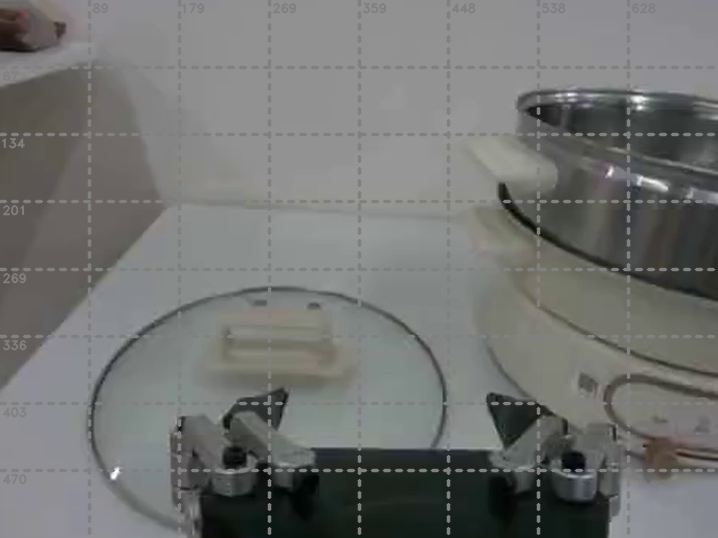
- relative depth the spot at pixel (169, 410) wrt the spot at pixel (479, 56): -22.2 centimeters.
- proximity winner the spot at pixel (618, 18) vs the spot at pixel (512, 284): The spot at pixel (512, 284).
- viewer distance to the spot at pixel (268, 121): 69.2 centimeters.
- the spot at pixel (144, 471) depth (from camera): 35.7 centimeters.
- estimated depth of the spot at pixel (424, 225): 72.4 centimeters.
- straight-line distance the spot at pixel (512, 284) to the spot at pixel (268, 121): 42.0 centimeters.
